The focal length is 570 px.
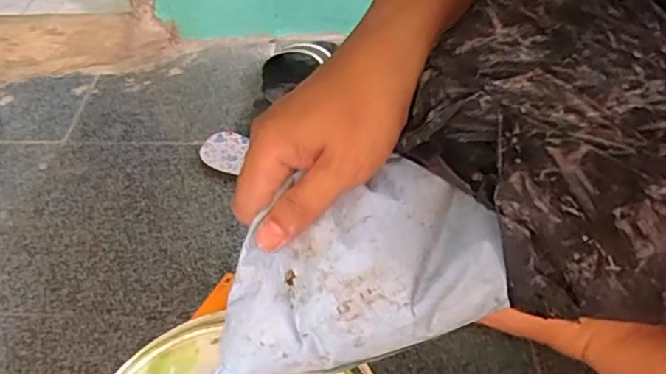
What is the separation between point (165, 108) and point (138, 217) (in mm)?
237

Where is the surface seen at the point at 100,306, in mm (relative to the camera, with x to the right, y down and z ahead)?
(-265, 136, 624)

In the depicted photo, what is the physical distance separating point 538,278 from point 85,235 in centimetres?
57.3

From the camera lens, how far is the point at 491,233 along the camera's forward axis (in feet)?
1.054

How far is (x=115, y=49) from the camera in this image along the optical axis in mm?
984

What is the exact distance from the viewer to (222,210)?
0.726 metres

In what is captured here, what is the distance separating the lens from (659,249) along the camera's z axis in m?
0.295

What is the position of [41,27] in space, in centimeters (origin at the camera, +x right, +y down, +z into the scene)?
(-53.1, -29.1, 99.2)

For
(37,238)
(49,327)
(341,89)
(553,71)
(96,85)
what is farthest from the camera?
(96,85)

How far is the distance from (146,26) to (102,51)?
0.295 feet

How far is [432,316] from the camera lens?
1.019 feet

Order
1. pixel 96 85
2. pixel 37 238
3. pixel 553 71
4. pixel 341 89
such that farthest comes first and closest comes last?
pixel 96 85, pixel 37 238, pixel 553 71, pixel 341 89

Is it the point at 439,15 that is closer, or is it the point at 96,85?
the point at 439,15

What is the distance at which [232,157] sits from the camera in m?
0.784

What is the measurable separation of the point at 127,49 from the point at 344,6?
0.393 meters

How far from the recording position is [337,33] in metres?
1.044

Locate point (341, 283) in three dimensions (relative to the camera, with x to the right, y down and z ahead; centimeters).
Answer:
(0.3, 5.2, 30.8)

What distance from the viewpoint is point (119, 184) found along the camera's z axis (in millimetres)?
765

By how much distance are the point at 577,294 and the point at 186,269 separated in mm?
467

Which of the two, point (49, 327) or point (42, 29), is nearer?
point (49, 327)

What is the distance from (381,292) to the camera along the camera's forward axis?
306 mm

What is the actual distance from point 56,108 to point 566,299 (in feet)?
2.739

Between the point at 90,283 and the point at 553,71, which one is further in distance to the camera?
the point at 90,283
